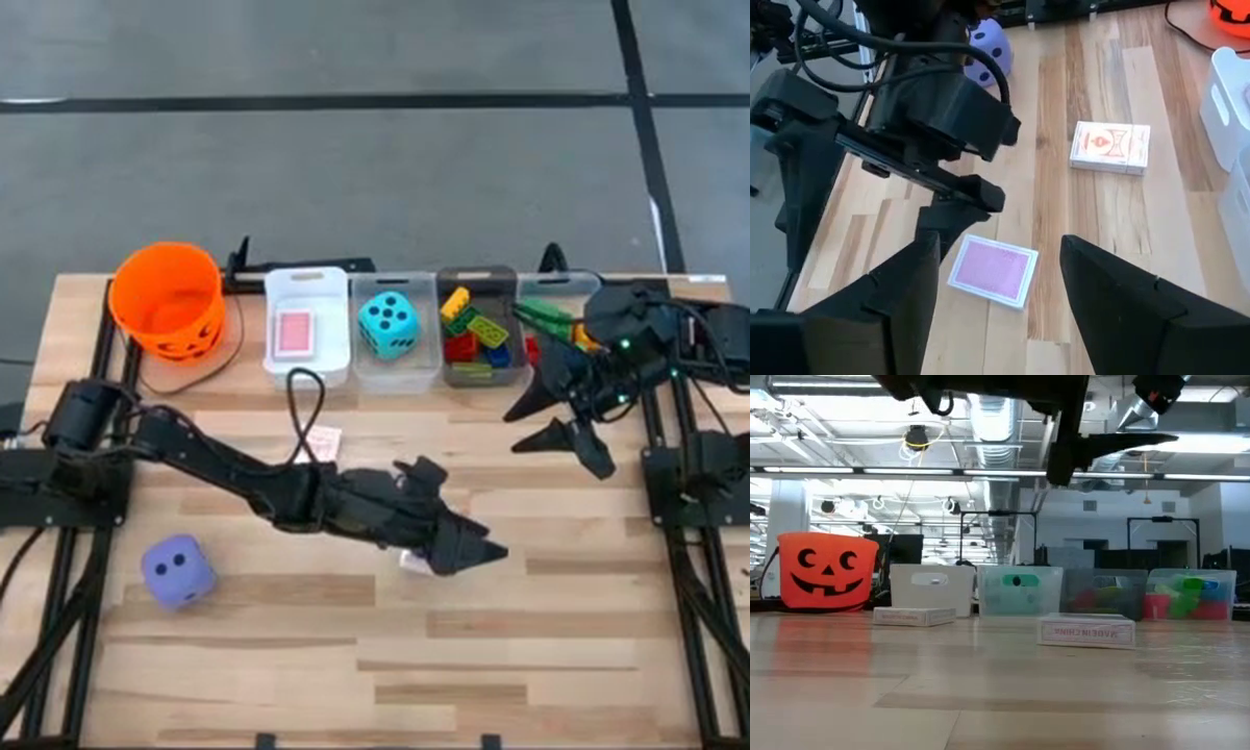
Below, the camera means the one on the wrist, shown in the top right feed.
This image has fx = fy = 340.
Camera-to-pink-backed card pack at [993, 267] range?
15 inches
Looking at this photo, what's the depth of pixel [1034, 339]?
14 inches
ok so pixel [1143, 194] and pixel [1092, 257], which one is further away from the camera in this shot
pixel [1143, 194]
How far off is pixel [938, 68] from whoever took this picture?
9 inches
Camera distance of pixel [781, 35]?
28 inches
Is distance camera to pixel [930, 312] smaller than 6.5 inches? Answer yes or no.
yes
